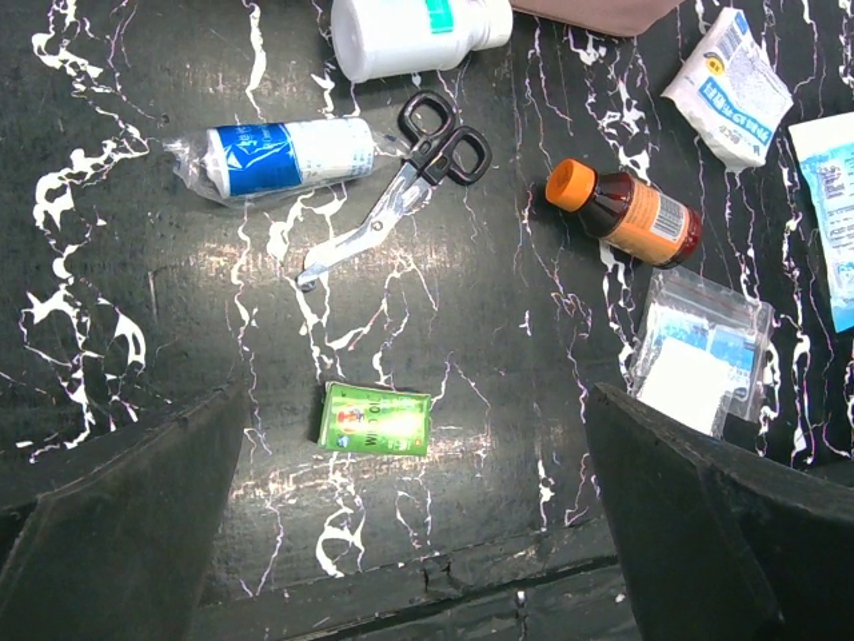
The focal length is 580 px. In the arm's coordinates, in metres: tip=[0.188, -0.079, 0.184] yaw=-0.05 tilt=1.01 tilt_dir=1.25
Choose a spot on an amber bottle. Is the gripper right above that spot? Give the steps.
Amber bottle: pixel (629, 215)
Where the gripper would land: (289, 381)
Offset right in the picture ≈ 0.193 m
Offset up in the picture ≈ 0.099 m
Picture right, in the arm's axes = (cos(yaw), sin(yaw)) = (cos(-0.05), sin(-0.05)) = (0.999, -0.050)
Picture up, in the arm's axes = (-sin(yaw), cos(yaw)) = (0.050, 0.999)
Move = offset right × picture right + offset up × picture up = 0.193 × (0.999, -0.050) + 0.099 × (0.050, 0.999) = (0.198, 0.089) m
New position = tip + move = (0.188, -0.079) + (0.198, 0.089) = (0.386, 0.010) m
Length of the move = √(0.198² + 0.089²) = 0.217 m
Lined up (within 0.02 m)? 0.217 ≥ 0.02, so no
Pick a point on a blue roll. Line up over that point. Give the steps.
Blue roll: pixel (282, 152)
Where the gripper would land: (289, 381)
Offset right in the picture ≈ -0.012 m
Offset up in the picture ≈ 0.113 m
Picture right, in the arm's axes = (cos(yaw), sin(yaw)) = (cos(-0.05), sin(-0.05)) = (0.999, -0.050)
Picture up, in the arm's axes = (-sin(yaw), cos(yaw)) = (0.050, 0.999)
Move = offset right × picture right + offset up × picture up = -0.012 × (0.999, -0.050) + 0.113 × (0.050, 0.999) = (-0.006, 0.113) m
New position = tip + move = (0.188, -0.079) + (-0.006, 0.113) = (0.182, 0.034) m
Length of the move = √((-0.006)² + 0.113²) = 0.113 m
Lined up before moving (within 0.02 m)? 0.113 ≥ 0.02, so no
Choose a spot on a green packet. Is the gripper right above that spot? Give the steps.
Green packet: pixel (374, 418)
Where the gripper would land: (289, 381)
Offset right in the picture ≈ 0.040 m
Offset up in the picture ≈ -0.019 m
Picture right, in the arm's axes = (cos(yaw), sin(yaw)) = (cos(-0.05), sin(-0.05)) = (0.999, -0.050)
Picture up, in the arm's axes = (-sin(yaw), cos(yaw)) = (0.050, 0.999)
Move = offset right × picture right + offset up × picture up = 0.040 × (0.999, -0.050) + (-0.019) × (0.050, 0.999) = (0.039, -0.021) m
New position = tip + move = (0.188, -0.079) + (0.039, -0.021) = (0.227, -0.100) m
Length of the move = √(0.039² + (-0.021)²) = 0.044 m
Lined up (within 0.02 m)? 0.044 ≥ 0.02, so no
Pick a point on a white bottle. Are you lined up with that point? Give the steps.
White bottle: pixel (414, 30)
Where the gripper would land: (289, 381)
Offset right in the picture ≈ 0.052 m
Offset up in the picture ≈ 0.183 m
Picture right, in the arm's axes = (cos(yaw), sin(yaw)) = (cos(-0.05), sin(-0.05)) = (0.999, -0.050)
Picture up, in the arm's axes = (-sin(yaw), cos(yaw)) = (0.050, 0.999)
Move = offset right × picture right + offset up × picture up = 0.052 × (0.999, -0.050) + 0.183 × (0.050, 0.999) = (0.061, 0.180) m
New position = tip + move = (0.188, -0.079) + (0.061, 0.180) = (0.249, 0.101) m
Length of the move = √(0.061² + 0.180²) = 0.190 m
Lined up (within 0.02 m)? 0.190 ≥ 0.02, so no
